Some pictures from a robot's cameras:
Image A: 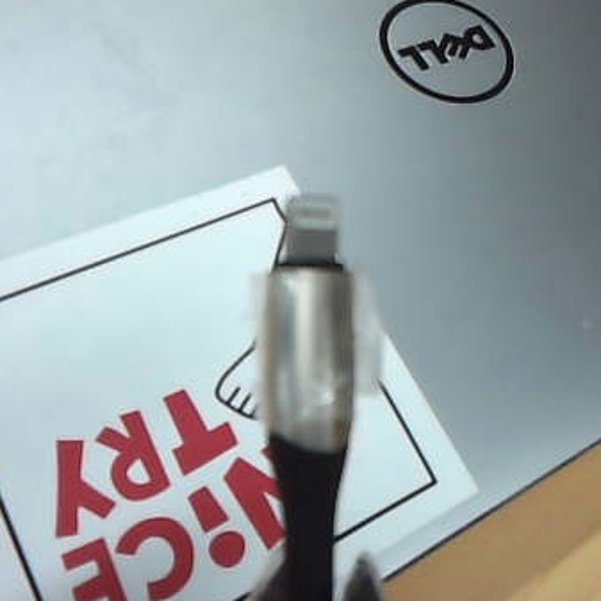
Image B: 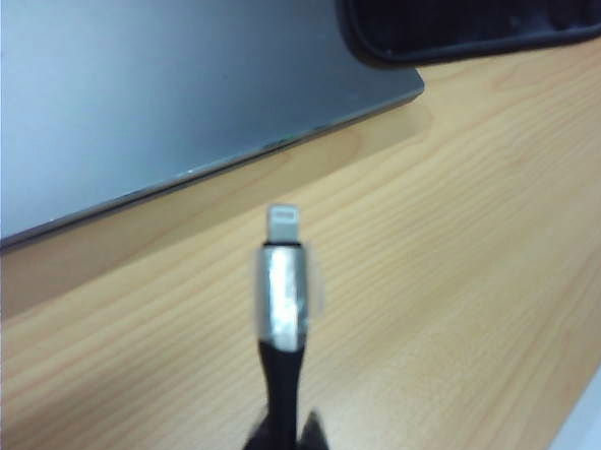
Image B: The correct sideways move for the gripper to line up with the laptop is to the left.
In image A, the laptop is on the right.
